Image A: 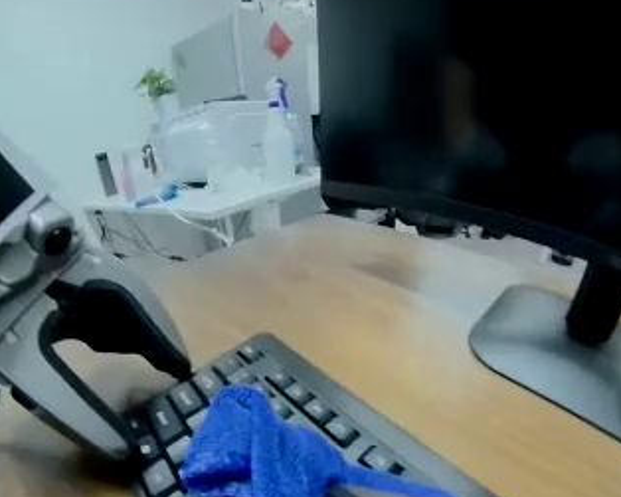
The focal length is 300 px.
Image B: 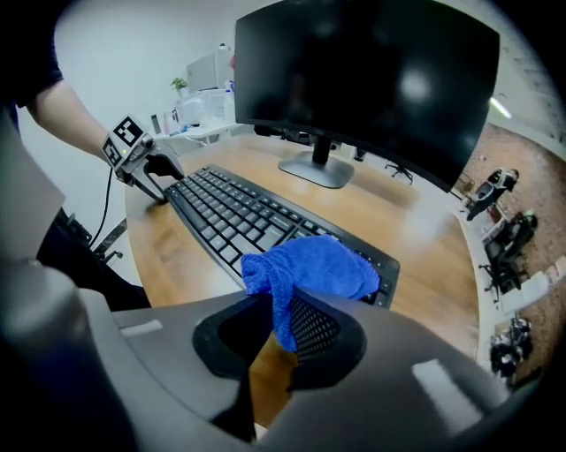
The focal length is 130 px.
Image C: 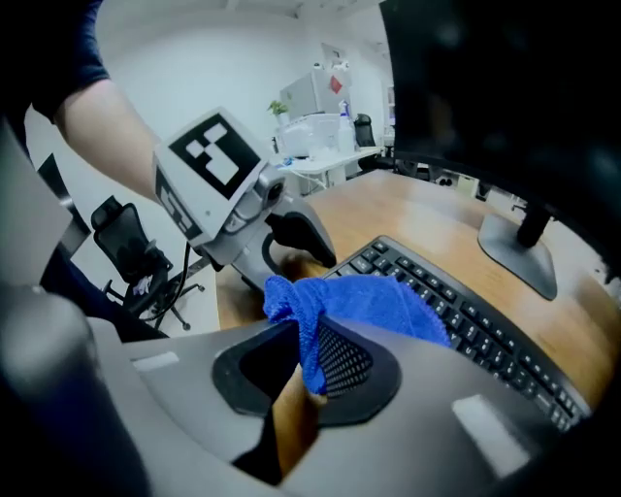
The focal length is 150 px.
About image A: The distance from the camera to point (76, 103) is one hundred thirty-one centimetres.
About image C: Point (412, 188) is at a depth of thirty-five centimetres.
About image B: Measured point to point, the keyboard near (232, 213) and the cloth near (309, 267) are fourteen centimetres apart.
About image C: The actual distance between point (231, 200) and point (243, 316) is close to fifteen centimetres.
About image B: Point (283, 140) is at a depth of fifty-three centimetres.
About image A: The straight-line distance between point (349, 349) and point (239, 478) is eighteen centimetres.
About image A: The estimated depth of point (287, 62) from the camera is one hundred fifty-eight centimetres.
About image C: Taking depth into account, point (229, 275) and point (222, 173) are nineteen centimetres apart.
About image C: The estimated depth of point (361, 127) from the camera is one hundred eighty-one centimetres.
